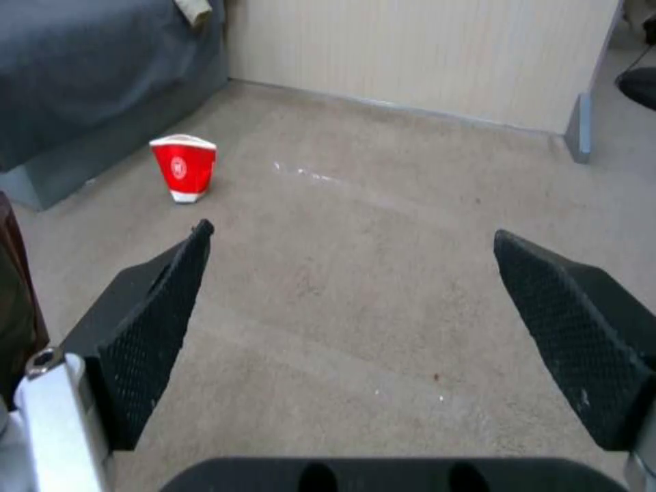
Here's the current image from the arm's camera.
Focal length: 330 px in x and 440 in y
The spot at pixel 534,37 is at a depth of 99.3 centimeters.
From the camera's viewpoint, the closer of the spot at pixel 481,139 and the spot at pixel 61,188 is the spot at pixel 61,188.
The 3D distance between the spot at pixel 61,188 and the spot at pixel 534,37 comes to 131.9 centimeters.
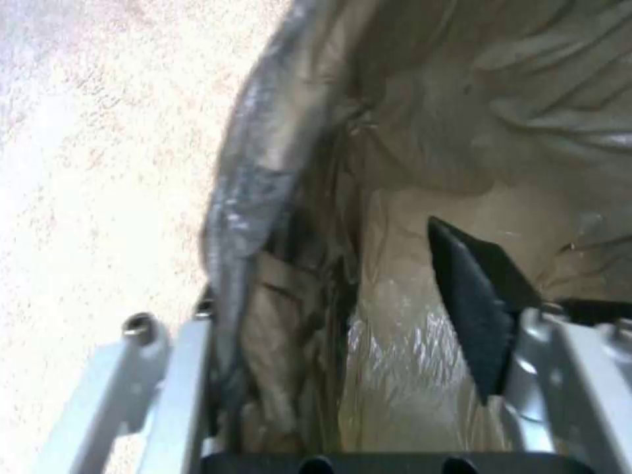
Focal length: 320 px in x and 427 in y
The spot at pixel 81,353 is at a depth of 27.5 centimeters.
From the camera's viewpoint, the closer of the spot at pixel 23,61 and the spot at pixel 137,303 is the spot at pixel 137,303.
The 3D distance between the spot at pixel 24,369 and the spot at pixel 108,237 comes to 10.2 centimeters.
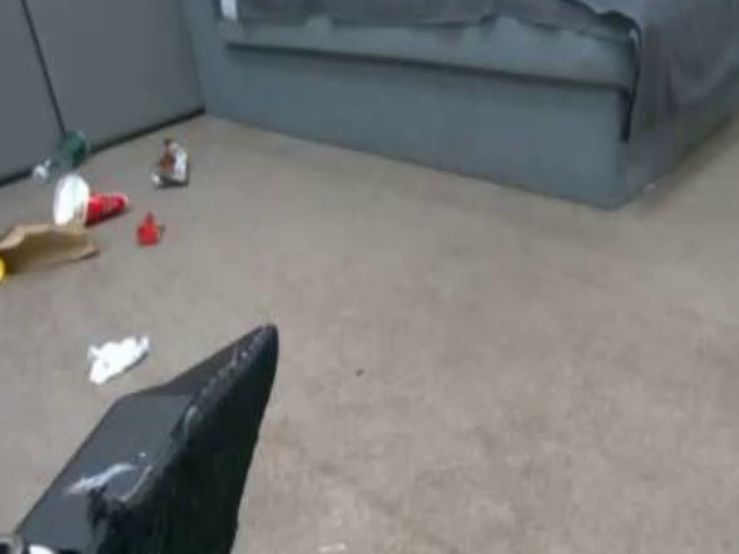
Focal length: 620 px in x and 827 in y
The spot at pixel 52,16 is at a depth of 169.8 centimeters.
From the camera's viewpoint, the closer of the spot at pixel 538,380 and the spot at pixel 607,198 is the spot at pixel 538,380.
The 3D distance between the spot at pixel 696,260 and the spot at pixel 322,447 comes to 60.5 centimeters.
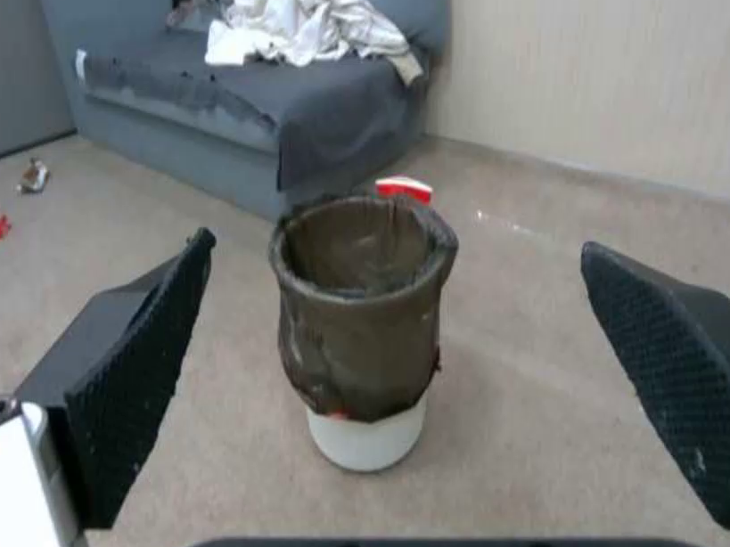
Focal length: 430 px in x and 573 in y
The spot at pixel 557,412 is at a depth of 73.7 centimeters.
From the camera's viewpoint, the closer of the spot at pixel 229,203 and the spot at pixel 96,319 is the spot at pixel 96,319.
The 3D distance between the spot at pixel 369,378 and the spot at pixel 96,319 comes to 51.1 centimeters.
